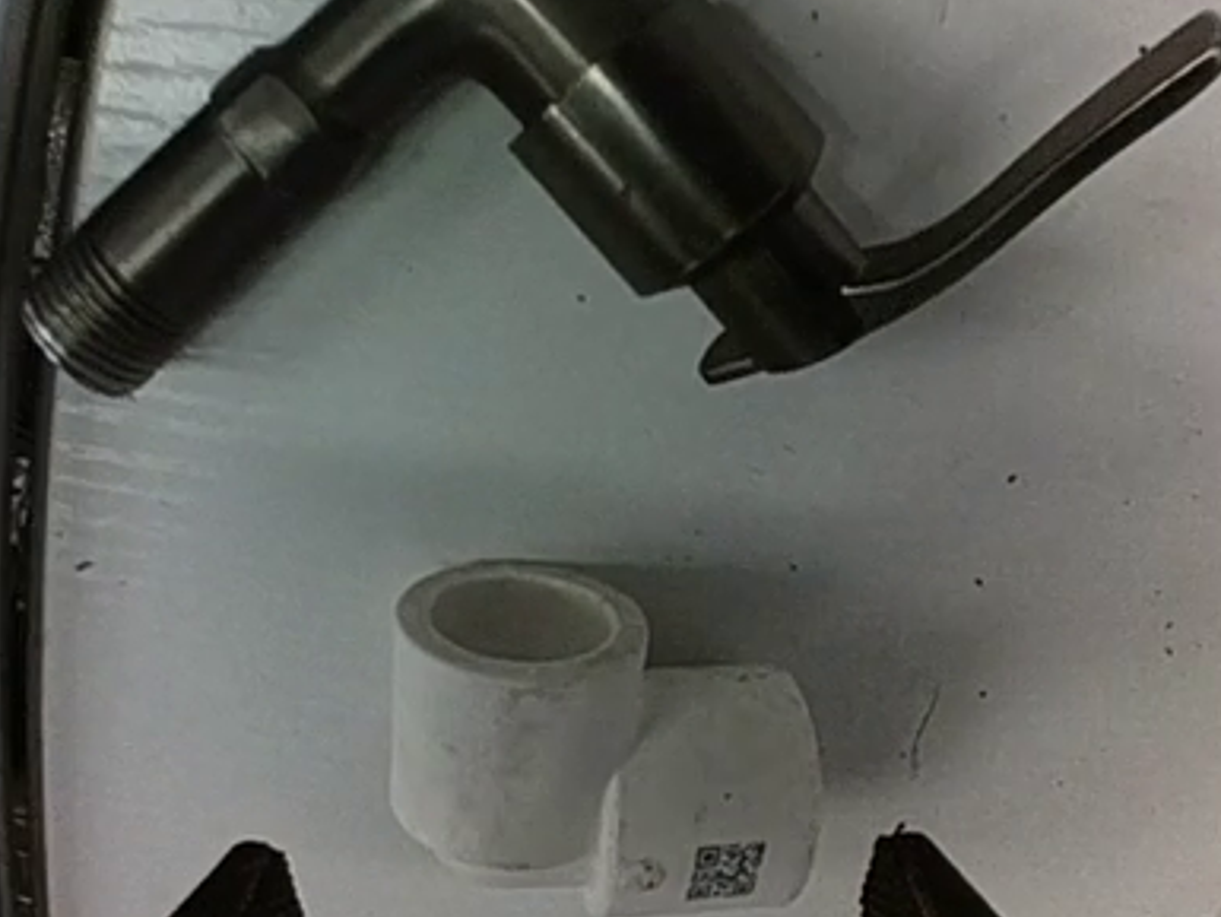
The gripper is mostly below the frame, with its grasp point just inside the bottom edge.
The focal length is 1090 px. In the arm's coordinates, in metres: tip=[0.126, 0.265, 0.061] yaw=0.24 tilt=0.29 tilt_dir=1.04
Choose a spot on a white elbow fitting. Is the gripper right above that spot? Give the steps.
White elbow fitting: at (559, 763)
Where the gripper would land: (540, 688)
Error right in the image ≈ 0.002 m
Error up in the image ≈ -0.012 m
Image right, in the arm's axes = (cos(yaw), sin(yaw)) = (cos(0.24), sin(0.24)) = (0.971, 0.238)
Image up, in the arm's axes = (-sin(yaw), cos(yaw)) = (-0.238, 0.971)
Move = error right · image right + error up · image up = 0.002 · (0.971, 0.238) + (-0.012) · (-0.238, 0.971) = (0.005, -0.011) m
Goal = tip + move = (0.126, 0.265) + (0.005, -0.011) = (0.131, 0.254) m
Distance to move = √(0.005² + (-0.011)²) = 0.012 m
Lined up (within 0.02 m)? 0.012 < 0.02, so yes
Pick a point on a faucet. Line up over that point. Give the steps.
Faucet: at (673, 144)
Where the gripper would land: (540, 688)
Error right in the image ≈ 0.016 m
Error up in the image ≈ 0.064 m
Image right, in the arm's axes = (cos(yaw), sin(yaw)) = (cos(0.24), sin(0.24)) = (0.971, 0.238)
Image up, in the arm's axes = (-sin(yaw), cos(yaw)) = (-0.238, 0.971)
Move = error right · image right + error up · image up = 0.016 · (0.971, 0.238) + 0.064 · (-0.238, 0.971) = (0.000, 0.066) m
Goal = tip + move = (0.126, 0.265) + (0.000, 0.066) = (0.126, 0.331) m
Distance to move = √(0.000² + 0.066²) = 0.066 m
Lined up before the move (within 0.02 m)? 0.066 ≥ 0.02, so no
